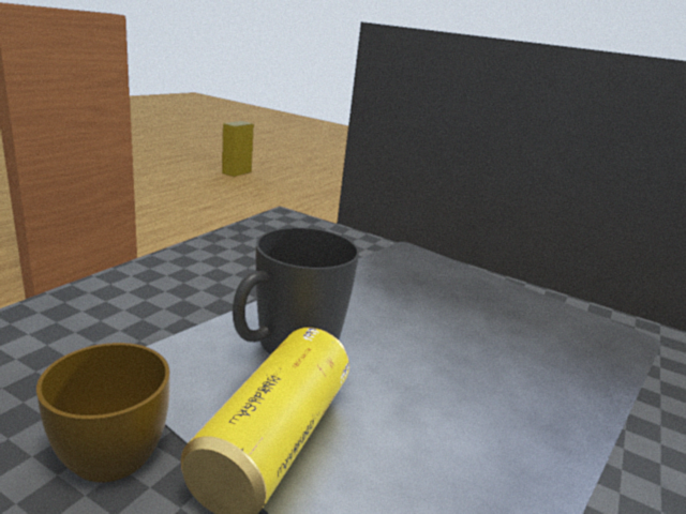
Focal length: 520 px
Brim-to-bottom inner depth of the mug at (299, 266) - 0.084 metres
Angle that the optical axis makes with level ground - 24°
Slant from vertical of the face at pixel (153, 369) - 2°
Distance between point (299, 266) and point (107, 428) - 0.229 metres
